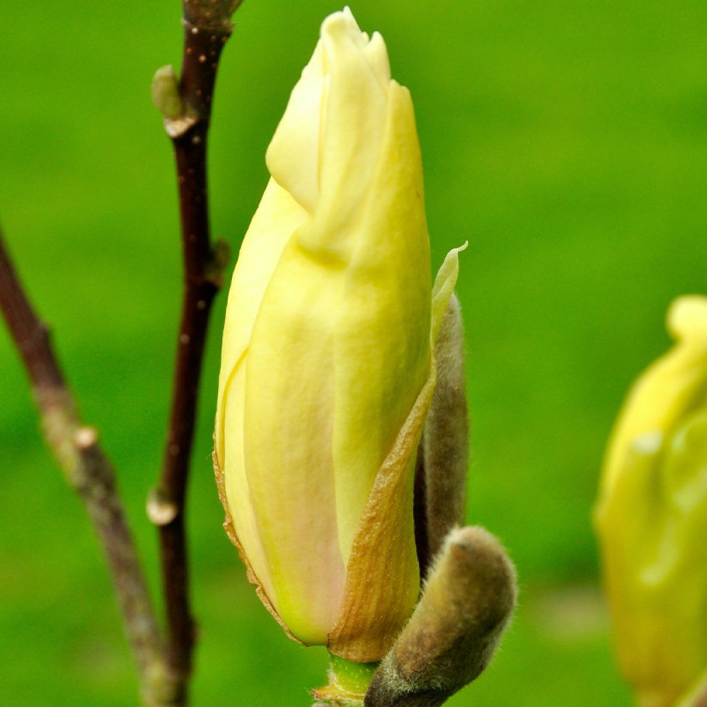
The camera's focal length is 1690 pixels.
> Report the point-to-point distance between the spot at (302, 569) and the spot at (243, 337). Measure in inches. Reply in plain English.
Around 1 inch.
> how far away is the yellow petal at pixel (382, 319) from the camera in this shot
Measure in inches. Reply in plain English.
The camera is 7 inches from the yellow petal at pixel (382, 319).
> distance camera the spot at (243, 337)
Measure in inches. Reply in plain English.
Somewhere near 8 inches.
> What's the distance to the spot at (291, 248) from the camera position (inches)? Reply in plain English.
Looks like 7 inches.
